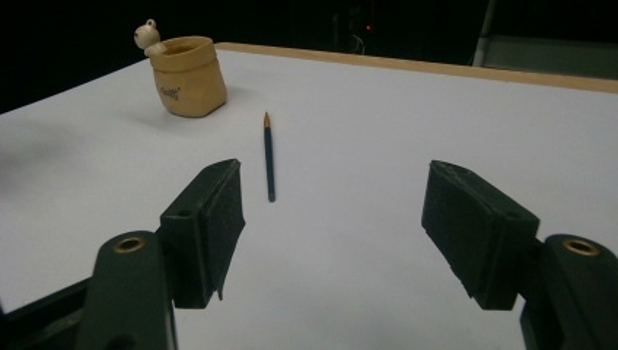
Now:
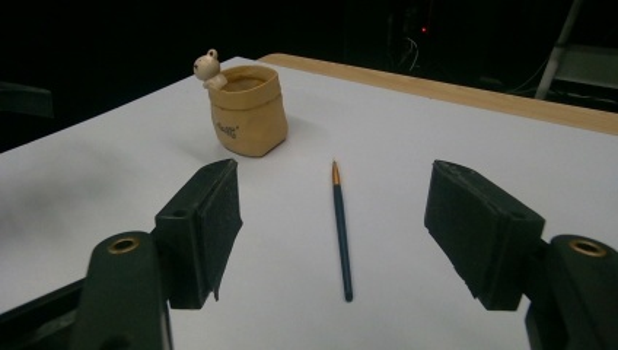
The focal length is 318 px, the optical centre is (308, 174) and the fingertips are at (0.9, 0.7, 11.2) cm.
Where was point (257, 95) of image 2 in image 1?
[194, 58]
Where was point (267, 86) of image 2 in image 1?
[203, 50]
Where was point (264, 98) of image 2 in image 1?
[201, 61]
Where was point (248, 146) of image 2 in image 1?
[190, 106]
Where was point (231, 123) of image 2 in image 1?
[172, 85]
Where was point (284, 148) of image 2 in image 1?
[225, 109]
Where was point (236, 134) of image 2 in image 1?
[178, 96]
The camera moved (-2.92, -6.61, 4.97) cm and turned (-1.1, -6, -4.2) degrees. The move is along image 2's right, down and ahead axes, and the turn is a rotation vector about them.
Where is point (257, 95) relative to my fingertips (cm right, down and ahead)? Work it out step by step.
Same point in image 1: (194, 58)
Lens distortion: small
Without the rotation = (194, 58) rotated by (1.1, 6, 4.2) degrees = (238, 48)
Disparity in y = 48 − 95 = -47 px
Pixels from centre = 48 − 174 = -126 px
Depth = (focal length × move down − pixels from centre × move ahead) / disparity = (318 × (-6.61) − (-126) × 4.97) / (-47) = (-2101.98 − (-626.22)) / (-47) = -1475.76 / (-47) = 31.4 cm
Right of the camera = (x − centre x) × depth / focal length = (257 − 308) × 31.4 / 318 = -5.0 cm
Down from the camera = (y − centre y) × depth / focal length = (95 − 174) × 31.4 / 318 = -7.8 cm
Offset = (right, down, depth) − fingertips = (-5.0, -7.8, 31.4) − (0.9, 0.7, 11.2) = (-5.9, -8.5, 20.2) cm
Would closing now pinch that exact spot? no
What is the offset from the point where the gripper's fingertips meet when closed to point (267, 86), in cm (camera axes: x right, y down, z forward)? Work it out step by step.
Same point in image 1: (203, 50)
Lens distortion: small
Without the rotation = (203, 50) rotated by (1.1, 6, 4.2) degrees = (247, 40)
Disparity in y = 40 − 86 = -46 px
Pixels from centre = 40 − 174 = -134 px
Depth = (focal length × move down − pixels from centre × move ahead) / disparity = (318 × (-6.61) − (-134) × 4.97) / (-46) = (-2101.98 − (-665.98)) / (-46) = -1436 / (-46) = 31.2 cm
Right of the camera = (x − centre x) × depth / focal length = (267 − 308) × 31.2 / 318 = -4.0 cm
Down from the camera = (y − centre y) × depth / focal length = (86 − 174) × 31.2 / 318 = -8.6 cm
Offset = (right, down, depth) − fingertips = (-4.0, -8.6, 31.2) − (0.9, 0.7, 11.2) = (-4.9, -9.3, 20.0) cm
Would closing now pinch that exact spot? no
